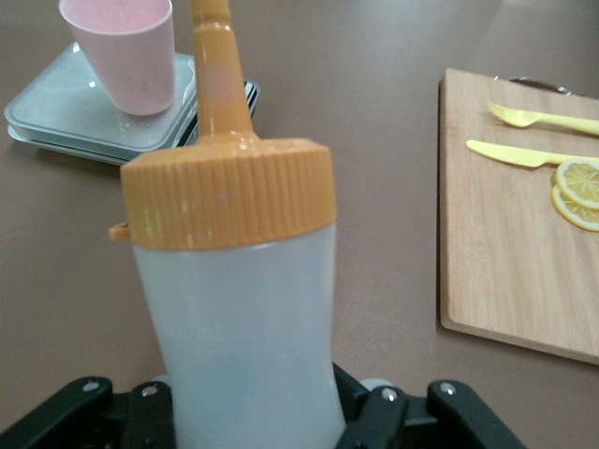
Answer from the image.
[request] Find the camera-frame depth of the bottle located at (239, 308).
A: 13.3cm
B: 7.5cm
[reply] B: 7.5cm
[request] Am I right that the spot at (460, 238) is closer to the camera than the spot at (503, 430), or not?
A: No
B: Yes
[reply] A: No
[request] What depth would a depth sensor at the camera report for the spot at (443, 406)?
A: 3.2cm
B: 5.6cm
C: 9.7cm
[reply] C: 9.7cm
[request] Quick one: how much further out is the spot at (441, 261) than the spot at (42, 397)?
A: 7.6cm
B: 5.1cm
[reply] A: 7.6cm
